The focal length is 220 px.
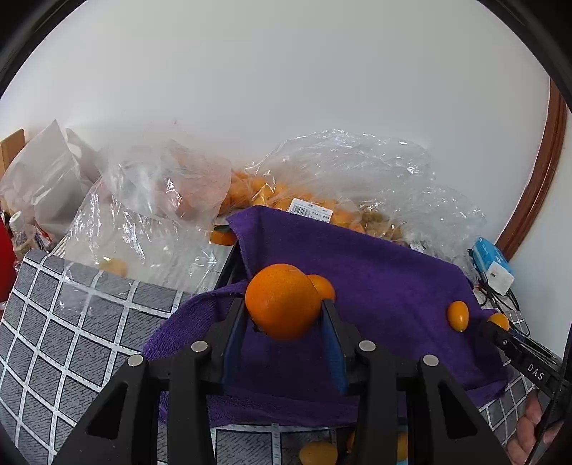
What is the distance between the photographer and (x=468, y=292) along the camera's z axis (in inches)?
9.13

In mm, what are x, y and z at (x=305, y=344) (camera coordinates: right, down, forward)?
(17, 79, 166)

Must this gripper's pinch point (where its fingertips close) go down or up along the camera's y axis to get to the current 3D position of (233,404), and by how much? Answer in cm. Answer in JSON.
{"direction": "down", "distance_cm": 5.0}

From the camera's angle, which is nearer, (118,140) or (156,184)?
(156,184)

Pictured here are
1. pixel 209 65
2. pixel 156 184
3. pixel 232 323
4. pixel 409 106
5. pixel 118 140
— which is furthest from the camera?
pixel 118 140

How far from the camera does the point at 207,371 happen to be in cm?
6.5

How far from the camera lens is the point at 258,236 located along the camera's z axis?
9.12 inches

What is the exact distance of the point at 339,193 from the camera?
1.069 ft

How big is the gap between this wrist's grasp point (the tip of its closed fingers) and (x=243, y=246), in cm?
8.4

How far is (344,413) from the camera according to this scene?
0.101 metres

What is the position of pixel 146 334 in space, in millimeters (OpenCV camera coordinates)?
(-108, 68, 139)

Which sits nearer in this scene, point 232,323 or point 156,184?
point 232,323

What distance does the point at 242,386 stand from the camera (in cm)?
12.8

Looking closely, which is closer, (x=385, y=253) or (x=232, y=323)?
(x=232, y=323)

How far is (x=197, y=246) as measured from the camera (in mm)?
192

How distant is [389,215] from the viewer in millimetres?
318

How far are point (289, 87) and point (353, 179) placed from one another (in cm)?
18.0

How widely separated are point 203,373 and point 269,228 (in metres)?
0.200

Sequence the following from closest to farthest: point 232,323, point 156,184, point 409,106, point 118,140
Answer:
1. point 232,323
2. point 156,184
3. point 409,106
4. point 118,140

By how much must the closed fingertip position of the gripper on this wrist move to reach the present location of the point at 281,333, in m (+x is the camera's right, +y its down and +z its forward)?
(-0.001, 0.007, -0.028)

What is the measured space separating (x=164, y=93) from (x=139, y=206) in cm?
23.6

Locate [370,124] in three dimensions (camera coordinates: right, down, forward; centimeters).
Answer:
(14.4, -20.4, 30.4)

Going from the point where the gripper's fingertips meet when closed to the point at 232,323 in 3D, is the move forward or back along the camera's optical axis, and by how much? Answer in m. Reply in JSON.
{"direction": "back", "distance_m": 0.041}

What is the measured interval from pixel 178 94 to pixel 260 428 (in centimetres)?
44.0

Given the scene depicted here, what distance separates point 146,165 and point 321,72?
285 mm

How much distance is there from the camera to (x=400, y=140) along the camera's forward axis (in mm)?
314

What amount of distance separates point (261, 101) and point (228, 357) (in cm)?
34.6
